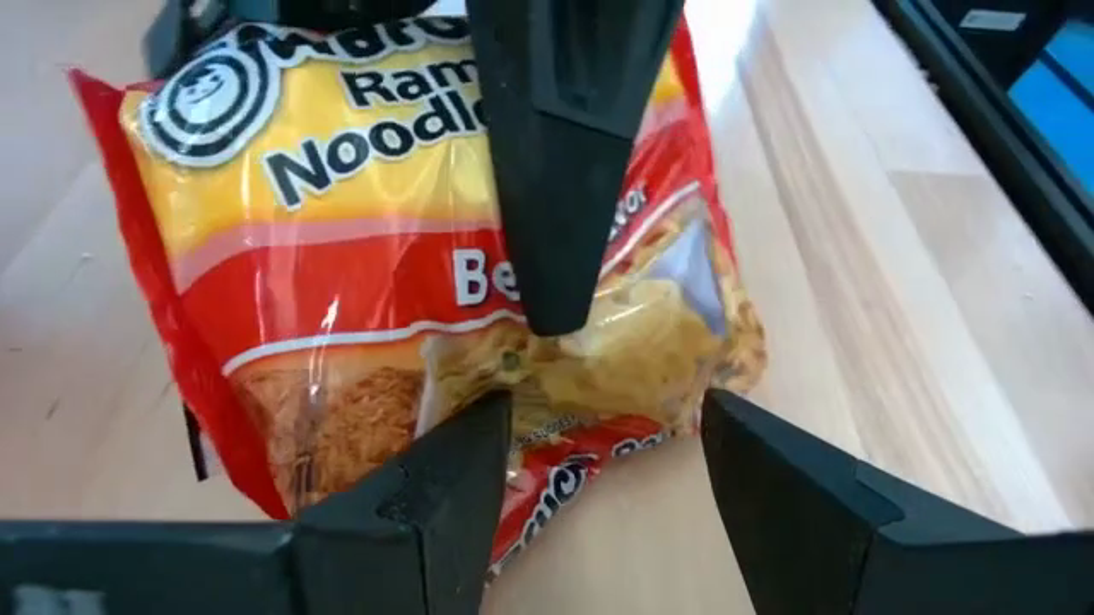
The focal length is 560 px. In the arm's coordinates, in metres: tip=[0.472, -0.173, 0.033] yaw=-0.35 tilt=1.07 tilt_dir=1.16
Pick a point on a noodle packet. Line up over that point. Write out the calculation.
Noodle packet: at (301, 176)
Spot straight below the gripper: (596, 430)
Error right in the picture: about -0.054 m
Error up in the picture: about 0.017 m
Picture right, in the arm's axes = (cos(yaw), sin(yaw)) = (cos(-0.35), sin(-0.35)) = (0.939, -0.343)
Picture up, in the arm's axes = (-sin(yaw), cos(yaw)) = (0.343, 0.939)
Move = error right * picture right + error up * picture up = -0.054 * (0.939, -0.343) + 0.017 * (0.343, 0.939) = (-0.045, 0.034) m
Goal = tip + move = (0.472, -0.173) + (-0.045, 0.034) = (0.427, -0.139) m
Distance to move = sqrt((-0.045)^2 + 0.034^2) = 0.056 m
Lined up before the move (within 0.02 m)? 0.056 >= 0.02, so no
